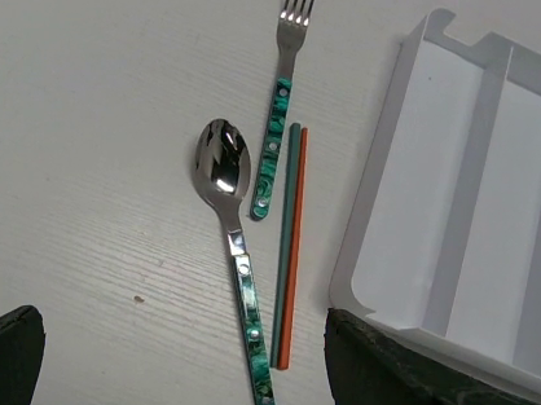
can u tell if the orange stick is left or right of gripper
right
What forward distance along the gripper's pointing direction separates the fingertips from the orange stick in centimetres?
23.6
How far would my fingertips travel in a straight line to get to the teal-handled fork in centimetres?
35.9
